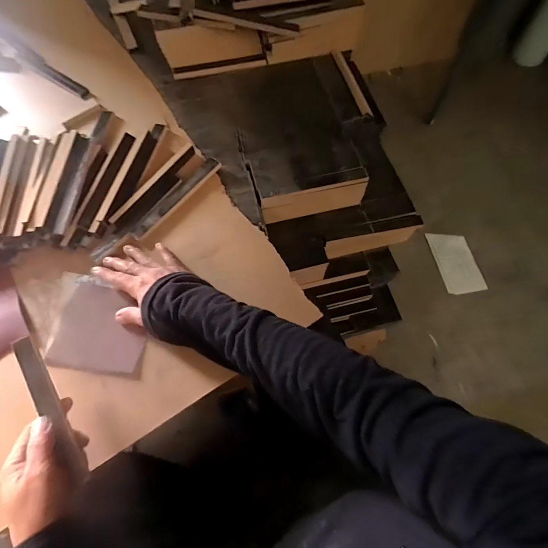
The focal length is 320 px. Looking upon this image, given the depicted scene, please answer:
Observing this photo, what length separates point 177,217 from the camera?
0.478 meters

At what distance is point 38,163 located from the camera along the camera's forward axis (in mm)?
483

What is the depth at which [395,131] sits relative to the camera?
146.6 centimetres

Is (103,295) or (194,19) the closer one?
(103,295)

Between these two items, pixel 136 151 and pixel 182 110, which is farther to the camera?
pixel 182 110

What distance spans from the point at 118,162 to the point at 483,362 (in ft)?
3.714

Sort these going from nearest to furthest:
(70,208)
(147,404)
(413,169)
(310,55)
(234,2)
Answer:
(147,404) < (70,208) < (234,2) < (310,55) < (413,169)

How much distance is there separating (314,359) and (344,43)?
0.600 m

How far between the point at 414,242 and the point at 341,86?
0.713 meters

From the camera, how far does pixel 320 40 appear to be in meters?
0.599

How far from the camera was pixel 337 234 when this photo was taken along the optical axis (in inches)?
23.35

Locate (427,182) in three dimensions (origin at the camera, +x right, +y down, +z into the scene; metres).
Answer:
(0.640, -0.381, 1.356)

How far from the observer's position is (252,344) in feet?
1.099

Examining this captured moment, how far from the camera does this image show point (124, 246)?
18.04 inches

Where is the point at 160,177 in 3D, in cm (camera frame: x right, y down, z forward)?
(-17.4, -14.8, 49.9)

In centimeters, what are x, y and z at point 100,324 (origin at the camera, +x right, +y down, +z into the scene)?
(-22.4, 6.5, 42.0)

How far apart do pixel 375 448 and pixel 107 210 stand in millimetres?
447

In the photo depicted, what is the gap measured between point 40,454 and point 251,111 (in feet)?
1.851

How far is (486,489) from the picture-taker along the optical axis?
20.7 centimetres

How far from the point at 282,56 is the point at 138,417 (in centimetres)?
64.5

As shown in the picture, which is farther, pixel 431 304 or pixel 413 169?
pixel 413 169

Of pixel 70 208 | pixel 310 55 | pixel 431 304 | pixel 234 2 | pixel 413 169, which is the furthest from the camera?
pixel 413 169

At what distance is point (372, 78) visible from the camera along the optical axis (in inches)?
55.46
